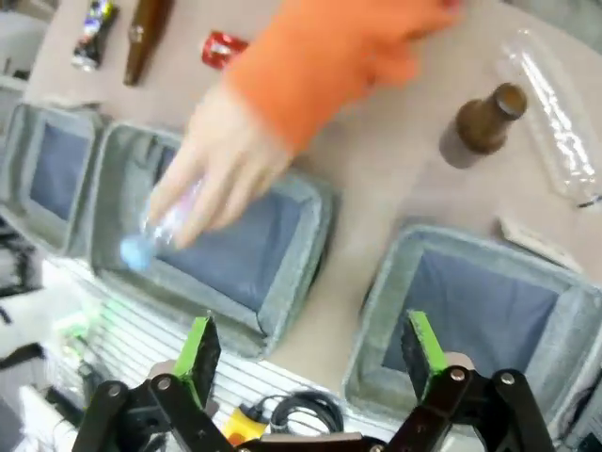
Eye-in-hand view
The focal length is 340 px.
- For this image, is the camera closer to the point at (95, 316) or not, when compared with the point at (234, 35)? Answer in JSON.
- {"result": false}
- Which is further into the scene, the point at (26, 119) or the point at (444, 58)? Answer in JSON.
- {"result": "point at (26, 119)"}
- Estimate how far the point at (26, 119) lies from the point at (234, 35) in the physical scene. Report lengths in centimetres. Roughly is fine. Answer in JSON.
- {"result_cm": 45}
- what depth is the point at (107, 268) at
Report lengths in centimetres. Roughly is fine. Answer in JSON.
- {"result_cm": 44}
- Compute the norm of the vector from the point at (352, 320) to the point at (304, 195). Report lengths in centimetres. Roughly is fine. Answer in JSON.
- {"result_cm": 17}
